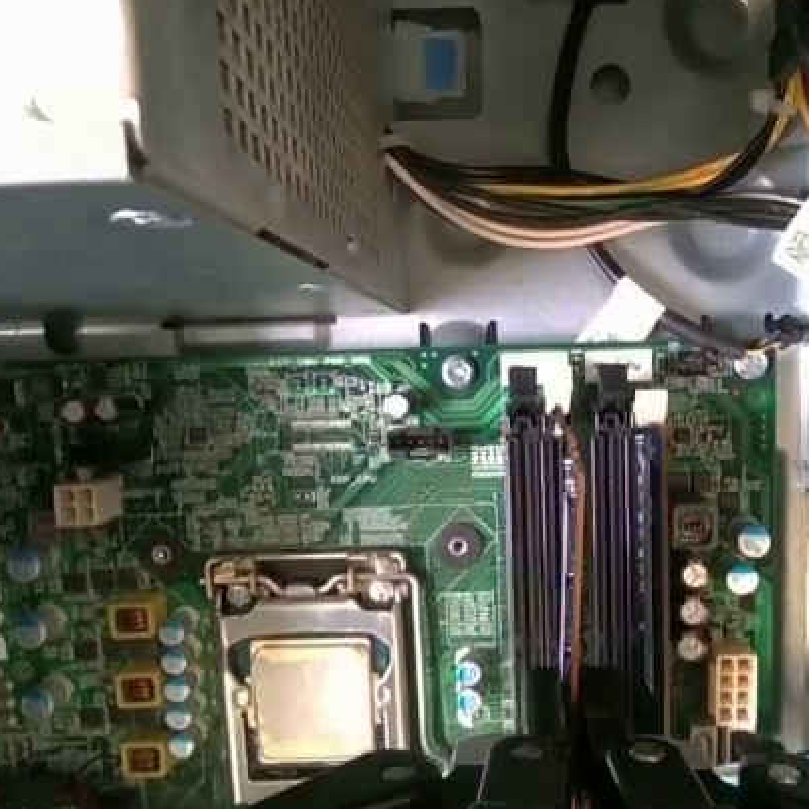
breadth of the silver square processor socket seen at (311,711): 0.031 meters
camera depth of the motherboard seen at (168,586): 0.202 meters
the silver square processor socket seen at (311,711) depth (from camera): 0.202 meters
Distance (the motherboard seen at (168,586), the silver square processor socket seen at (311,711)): 0.048 meters
